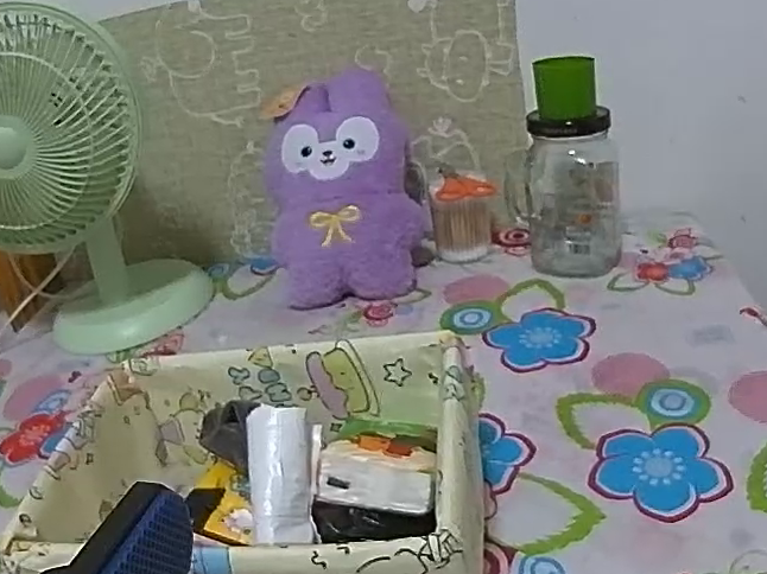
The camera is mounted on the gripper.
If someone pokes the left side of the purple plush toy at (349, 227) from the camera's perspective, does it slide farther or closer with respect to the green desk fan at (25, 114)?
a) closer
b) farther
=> b)
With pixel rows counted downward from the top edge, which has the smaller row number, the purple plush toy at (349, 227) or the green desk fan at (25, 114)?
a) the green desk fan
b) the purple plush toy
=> a)
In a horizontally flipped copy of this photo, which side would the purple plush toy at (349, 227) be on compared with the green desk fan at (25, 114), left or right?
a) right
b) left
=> b)
